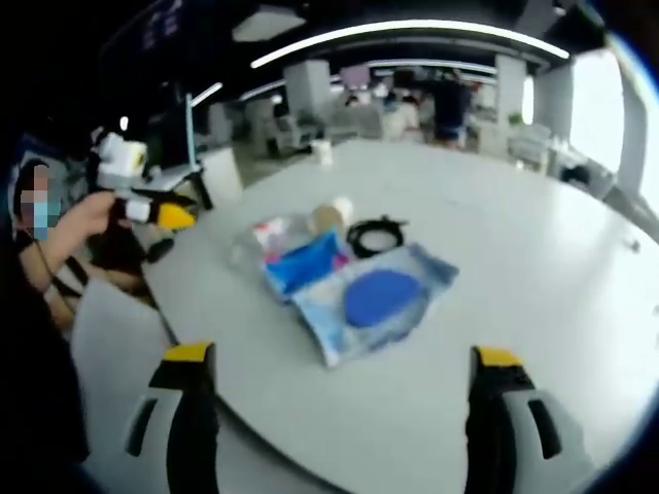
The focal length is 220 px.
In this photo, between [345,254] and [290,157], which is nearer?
[345,254]

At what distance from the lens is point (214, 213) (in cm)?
57.9

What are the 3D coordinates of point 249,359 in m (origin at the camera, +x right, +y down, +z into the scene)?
(-0.111, 0.136, 0.232)

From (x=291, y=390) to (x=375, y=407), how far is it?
0.09m

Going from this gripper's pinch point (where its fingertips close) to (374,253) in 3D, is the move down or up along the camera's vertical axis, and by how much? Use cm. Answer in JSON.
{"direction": "up", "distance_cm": 5.1}

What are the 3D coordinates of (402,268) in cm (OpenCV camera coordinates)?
(9.3, 2.6, 31.3)

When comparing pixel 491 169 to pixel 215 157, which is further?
pixel 215 157

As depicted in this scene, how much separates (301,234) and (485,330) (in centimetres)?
36.3

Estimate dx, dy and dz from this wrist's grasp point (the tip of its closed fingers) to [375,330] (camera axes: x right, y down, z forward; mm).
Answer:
(32, 39, 116)

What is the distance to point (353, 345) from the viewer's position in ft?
0.75

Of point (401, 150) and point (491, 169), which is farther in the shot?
point (401, 150)

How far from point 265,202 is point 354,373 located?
0.51m

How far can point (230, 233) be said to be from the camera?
0.47m

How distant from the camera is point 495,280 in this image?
11.01 inches

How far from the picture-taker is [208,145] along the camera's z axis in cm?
401.8

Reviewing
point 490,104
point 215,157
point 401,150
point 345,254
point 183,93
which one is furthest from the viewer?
point 490,104

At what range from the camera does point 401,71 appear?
236.4 centimetres

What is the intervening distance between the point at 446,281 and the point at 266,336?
25.3cm

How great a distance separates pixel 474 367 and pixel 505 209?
1.757ft

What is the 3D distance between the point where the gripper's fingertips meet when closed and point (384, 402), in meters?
0.12

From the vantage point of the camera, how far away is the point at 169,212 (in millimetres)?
203

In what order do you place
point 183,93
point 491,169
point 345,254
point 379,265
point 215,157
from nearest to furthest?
point 379,265 < point 345,254 < point 183,93 < point 491,169 < point 215,157

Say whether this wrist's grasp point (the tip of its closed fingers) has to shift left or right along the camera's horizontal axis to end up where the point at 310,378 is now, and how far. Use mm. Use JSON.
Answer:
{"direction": "left", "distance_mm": 43}

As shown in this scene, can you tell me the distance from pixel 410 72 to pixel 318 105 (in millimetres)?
2587

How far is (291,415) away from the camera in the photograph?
0.18 m

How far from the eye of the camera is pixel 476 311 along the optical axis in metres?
0.25

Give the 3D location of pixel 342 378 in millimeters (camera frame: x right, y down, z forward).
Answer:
(4, 138, 209)
